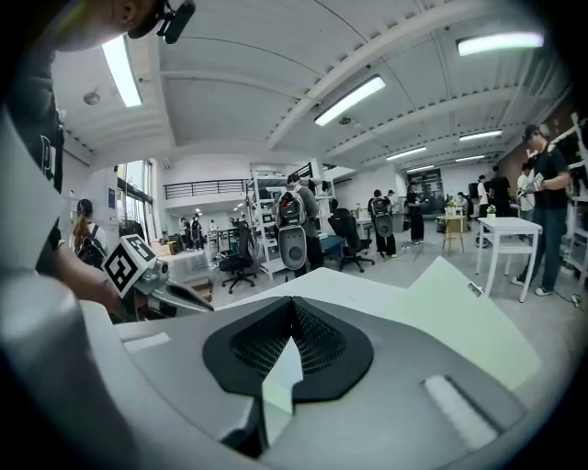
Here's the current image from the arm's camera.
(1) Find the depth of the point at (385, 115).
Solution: Relative to the camera, the point at (385, 115) sits at a depth of 2.00 m.
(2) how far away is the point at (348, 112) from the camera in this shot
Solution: The point at (348, 112) has a depth from the camera of 2.02 m.
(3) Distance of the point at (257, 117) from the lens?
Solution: The depth of the point at (257, 117) is 1.99 m.
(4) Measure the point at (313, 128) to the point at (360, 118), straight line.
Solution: A string stretched from the point at (313, 128) to the point at (360, 118) would measure 0.99 m.
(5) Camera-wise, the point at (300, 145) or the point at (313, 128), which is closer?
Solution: Of the point at (300, 145) and the point at (313, 128), nearest the camera position is the point at (313, 128).
